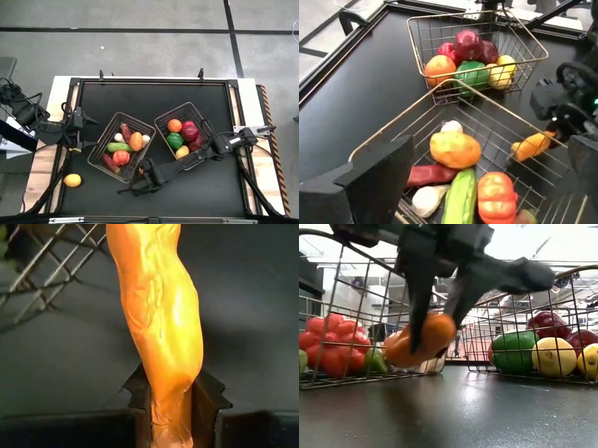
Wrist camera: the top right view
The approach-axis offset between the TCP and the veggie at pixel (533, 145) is 0.241 m.
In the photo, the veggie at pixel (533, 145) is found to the right of the gripper.
